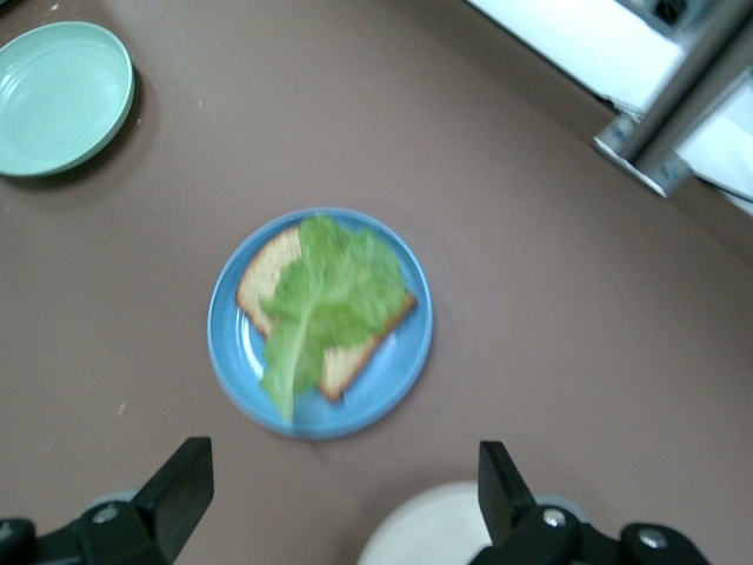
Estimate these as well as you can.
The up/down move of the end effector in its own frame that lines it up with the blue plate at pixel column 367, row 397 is 62 millimetres down.
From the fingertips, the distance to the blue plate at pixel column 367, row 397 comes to 226 millimetres.
